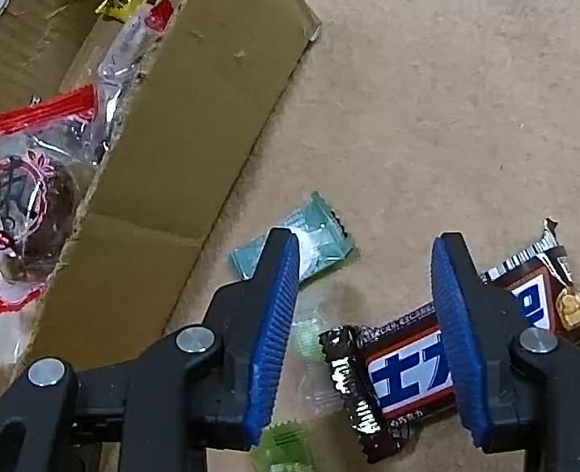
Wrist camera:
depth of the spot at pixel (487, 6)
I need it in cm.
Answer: 14.8 centimetres
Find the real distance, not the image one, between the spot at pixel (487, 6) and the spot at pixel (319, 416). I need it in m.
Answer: 0.149 metres
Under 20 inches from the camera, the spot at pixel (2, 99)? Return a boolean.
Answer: true
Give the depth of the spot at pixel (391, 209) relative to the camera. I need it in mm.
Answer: 155 millimetres
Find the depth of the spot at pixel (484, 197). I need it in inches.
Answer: 5.5 inches
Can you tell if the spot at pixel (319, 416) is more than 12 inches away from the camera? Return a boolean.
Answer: false
